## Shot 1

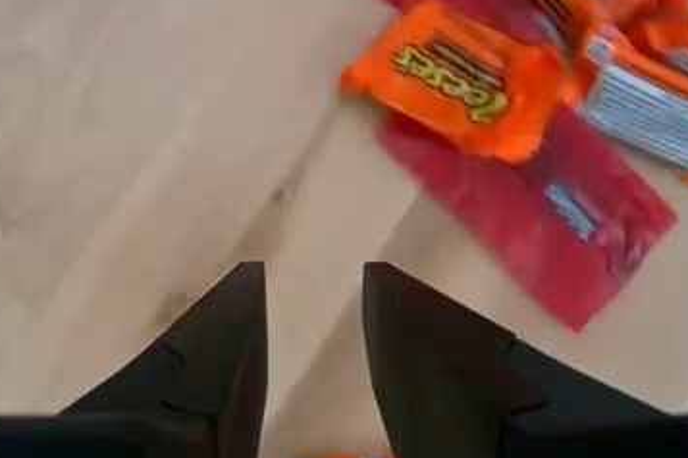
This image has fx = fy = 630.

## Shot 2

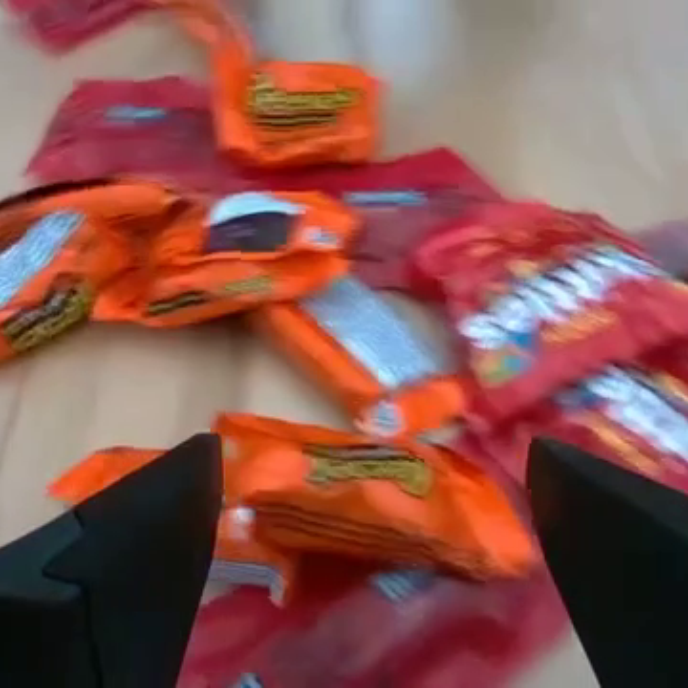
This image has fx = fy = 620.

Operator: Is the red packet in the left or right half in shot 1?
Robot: right
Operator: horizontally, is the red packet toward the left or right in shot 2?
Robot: right
